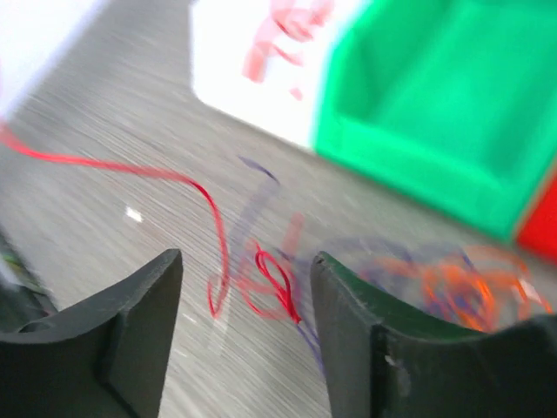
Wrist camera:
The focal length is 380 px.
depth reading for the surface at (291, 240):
25.7 centimeters.
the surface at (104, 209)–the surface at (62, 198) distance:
6.7 centimeters.
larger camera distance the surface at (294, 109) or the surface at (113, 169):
The surface at (113, 169).
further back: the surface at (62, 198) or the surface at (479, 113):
The surface at (62, 198).
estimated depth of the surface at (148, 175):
33.6 centimeters.
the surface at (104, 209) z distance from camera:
33.8 centimeters.
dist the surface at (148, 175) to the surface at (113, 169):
4.9 centimeters.
